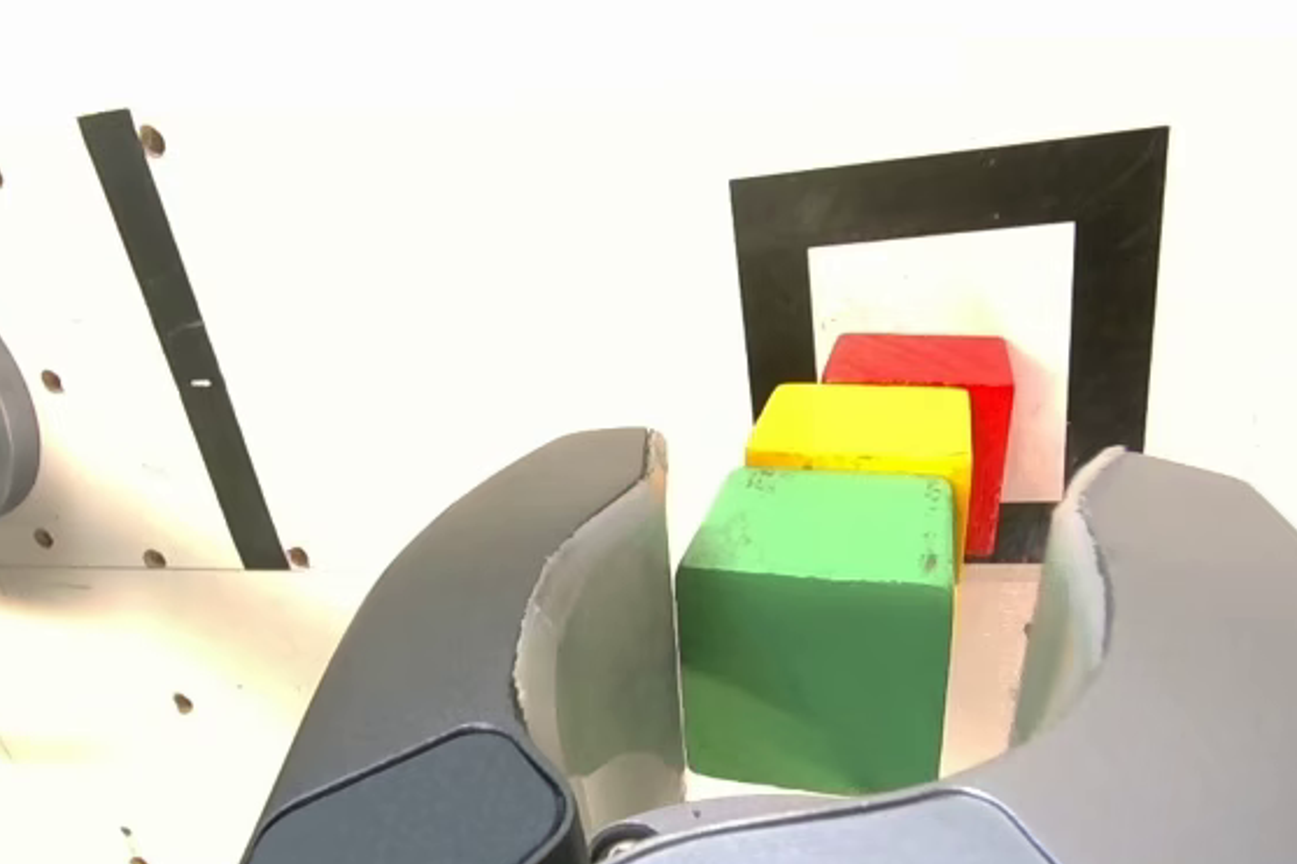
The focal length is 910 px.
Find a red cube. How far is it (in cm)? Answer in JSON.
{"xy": [972, 364], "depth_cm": 20.3}
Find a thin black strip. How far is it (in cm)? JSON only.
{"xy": [117, 154], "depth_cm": 26.6}
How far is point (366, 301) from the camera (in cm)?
26.5
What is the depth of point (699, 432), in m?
0.254
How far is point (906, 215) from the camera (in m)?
0.216
